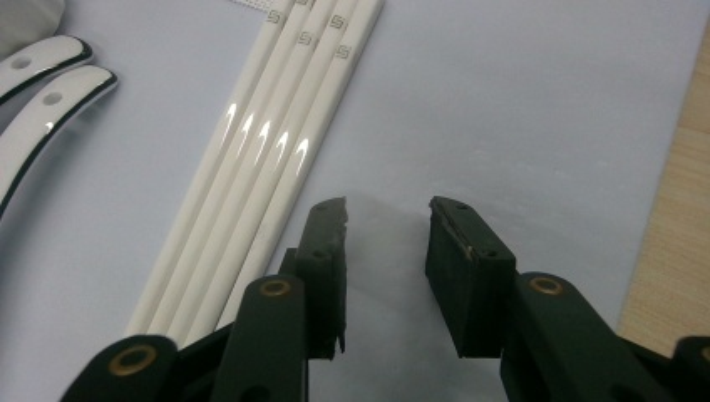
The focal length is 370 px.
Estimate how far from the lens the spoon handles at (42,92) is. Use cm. 12.3 centimetres
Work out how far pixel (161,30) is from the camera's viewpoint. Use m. 0.140 metres
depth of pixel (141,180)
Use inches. 4.9 inches
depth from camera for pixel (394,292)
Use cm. 10.9 centimetres
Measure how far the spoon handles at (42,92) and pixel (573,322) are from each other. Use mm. 166 millimetres
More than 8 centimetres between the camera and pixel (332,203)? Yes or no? yes
